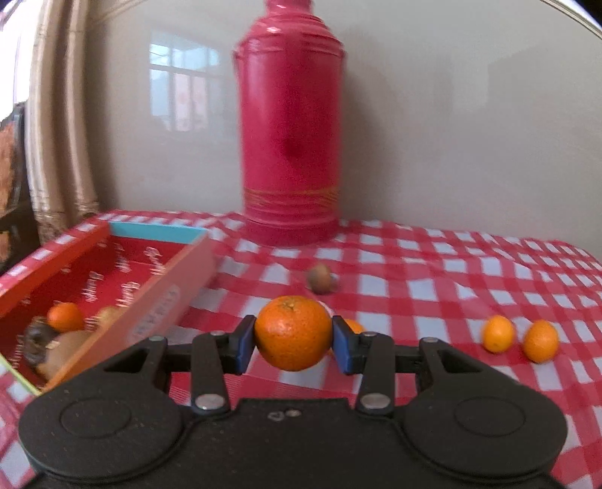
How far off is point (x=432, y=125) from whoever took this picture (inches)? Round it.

It's roughly 16 in from the lens.

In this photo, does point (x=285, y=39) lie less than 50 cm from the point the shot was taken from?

yes

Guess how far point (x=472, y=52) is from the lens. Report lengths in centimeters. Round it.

The camera is 31 cm from point (x=472, y=52).

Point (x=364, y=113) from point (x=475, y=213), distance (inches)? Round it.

Around 11 in.

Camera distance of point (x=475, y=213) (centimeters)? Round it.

44 cm.

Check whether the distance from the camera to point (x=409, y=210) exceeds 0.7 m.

no

